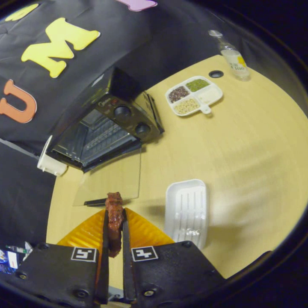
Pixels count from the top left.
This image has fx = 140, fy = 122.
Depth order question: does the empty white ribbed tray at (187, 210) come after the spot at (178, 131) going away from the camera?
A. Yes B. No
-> B.
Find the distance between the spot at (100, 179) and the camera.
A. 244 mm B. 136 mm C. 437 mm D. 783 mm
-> C.
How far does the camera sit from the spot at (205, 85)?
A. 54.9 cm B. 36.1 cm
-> B.
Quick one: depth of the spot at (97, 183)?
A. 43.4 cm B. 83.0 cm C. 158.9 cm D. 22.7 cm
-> A.
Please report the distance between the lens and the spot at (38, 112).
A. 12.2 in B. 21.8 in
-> B.
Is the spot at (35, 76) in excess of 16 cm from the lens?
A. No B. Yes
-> B.
